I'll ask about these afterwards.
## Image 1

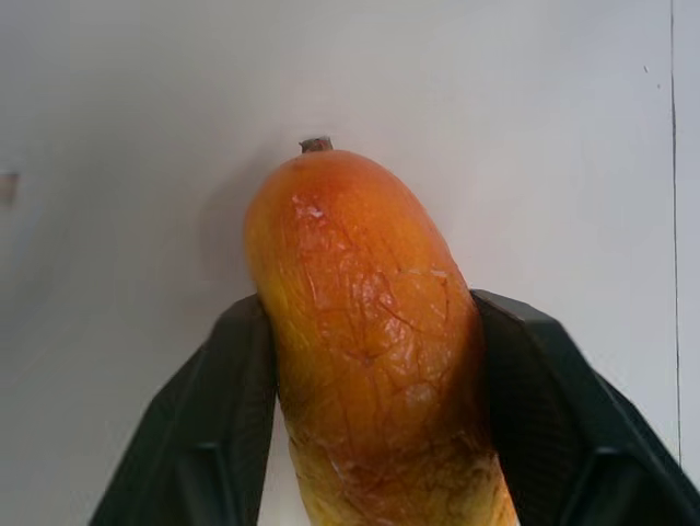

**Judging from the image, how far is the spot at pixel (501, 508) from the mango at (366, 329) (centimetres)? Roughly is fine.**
4

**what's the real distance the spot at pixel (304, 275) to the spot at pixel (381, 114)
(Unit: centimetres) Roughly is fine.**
7

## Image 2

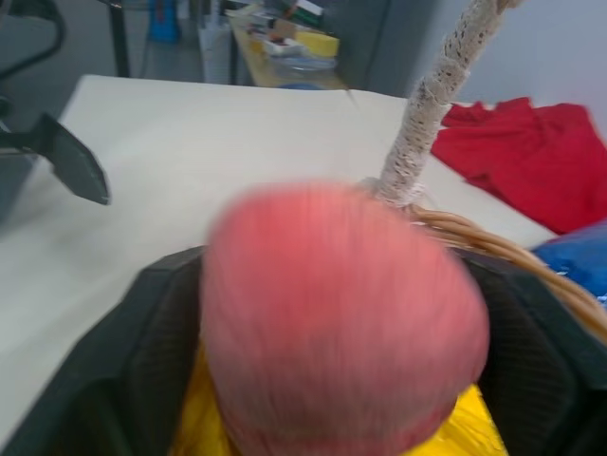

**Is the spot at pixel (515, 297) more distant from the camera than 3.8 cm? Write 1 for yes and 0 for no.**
1

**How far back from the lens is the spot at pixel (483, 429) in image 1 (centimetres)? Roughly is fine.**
8

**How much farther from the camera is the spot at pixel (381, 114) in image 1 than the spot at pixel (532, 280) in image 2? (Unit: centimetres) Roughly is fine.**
5

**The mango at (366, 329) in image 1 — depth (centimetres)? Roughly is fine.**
7

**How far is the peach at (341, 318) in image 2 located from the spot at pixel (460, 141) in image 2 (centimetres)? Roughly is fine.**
55

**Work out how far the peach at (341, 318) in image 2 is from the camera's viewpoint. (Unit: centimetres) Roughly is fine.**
6

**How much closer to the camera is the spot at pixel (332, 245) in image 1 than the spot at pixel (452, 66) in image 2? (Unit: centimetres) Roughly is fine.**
6

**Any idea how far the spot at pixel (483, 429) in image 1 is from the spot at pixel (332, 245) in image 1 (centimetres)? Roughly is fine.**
4

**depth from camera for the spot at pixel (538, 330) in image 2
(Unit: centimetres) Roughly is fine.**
6

